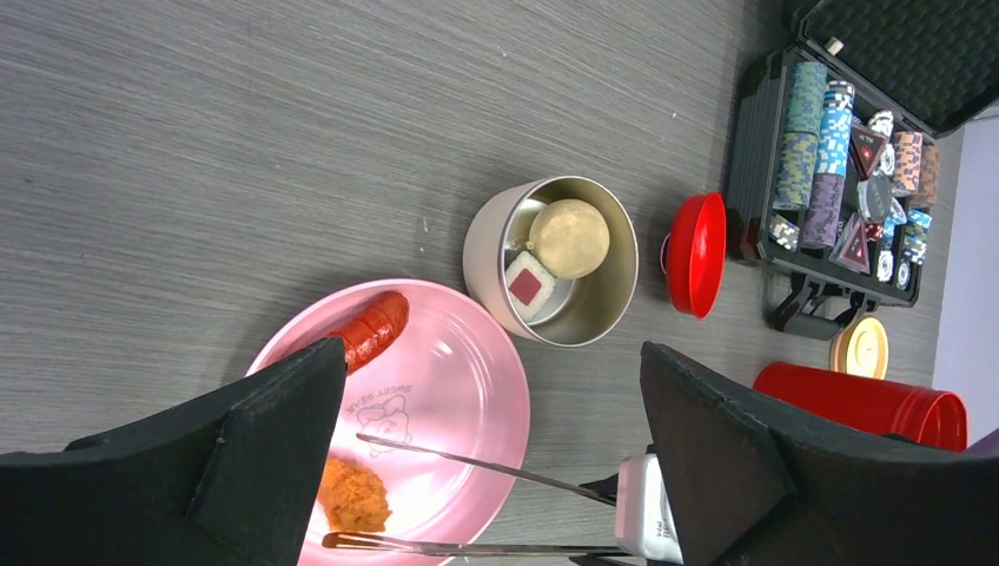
Q: Straight-line distance, gripper fingertips to the red sausage at pixel (372, 330), in inches? A rough figure will do.
A: 7 inches
Q: How far am I from the pink plate at pixel (438, 395), measured at the fingertips, in inches? A rough figure will do.
A: 9 inches
